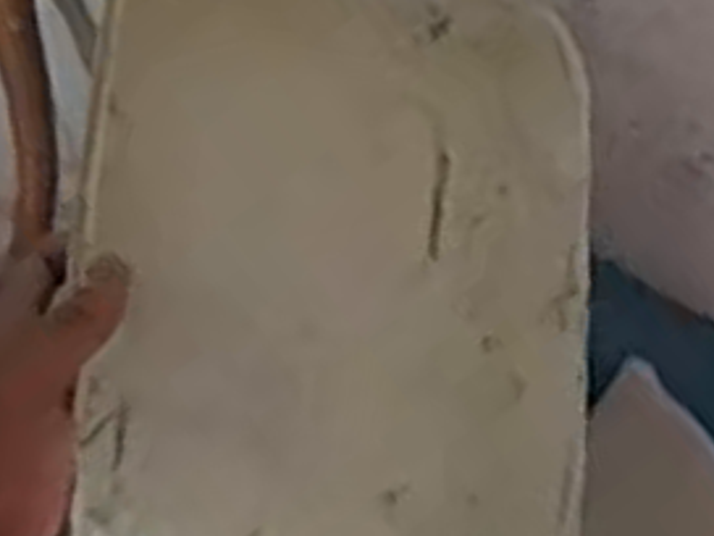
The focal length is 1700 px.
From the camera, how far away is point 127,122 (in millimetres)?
628

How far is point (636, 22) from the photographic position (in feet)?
2.433

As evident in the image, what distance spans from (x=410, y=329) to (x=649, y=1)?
182 mm

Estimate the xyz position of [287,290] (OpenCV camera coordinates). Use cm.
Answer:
(-2.7, 0.9, 65.9)

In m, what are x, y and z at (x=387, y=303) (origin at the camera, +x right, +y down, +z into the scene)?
(0.012, 0.014, 0.673)

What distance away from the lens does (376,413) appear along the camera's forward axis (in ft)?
2.182

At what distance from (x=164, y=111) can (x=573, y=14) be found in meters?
0.209

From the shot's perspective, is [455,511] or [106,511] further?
[455,511]

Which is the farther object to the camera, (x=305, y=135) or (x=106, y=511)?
(x=305, y=135)

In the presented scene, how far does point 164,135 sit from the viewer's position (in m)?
0.637

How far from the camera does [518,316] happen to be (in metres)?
0.674

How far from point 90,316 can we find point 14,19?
0.482 meters

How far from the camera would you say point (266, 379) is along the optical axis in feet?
2.120

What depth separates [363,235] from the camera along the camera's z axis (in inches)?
26.55

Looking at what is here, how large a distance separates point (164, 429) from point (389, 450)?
3.63 inches

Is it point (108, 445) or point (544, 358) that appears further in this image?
point (544, 358)

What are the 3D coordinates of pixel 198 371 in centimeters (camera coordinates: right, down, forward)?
(-5.9, 3.9, 63.4)

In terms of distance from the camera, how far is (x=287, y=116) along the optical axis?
662 mm

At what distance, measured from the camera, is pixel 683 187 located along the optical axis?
0.828 m

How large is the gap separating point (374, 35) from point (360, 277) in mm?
96

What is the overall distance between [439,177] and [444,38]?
2.22 inches
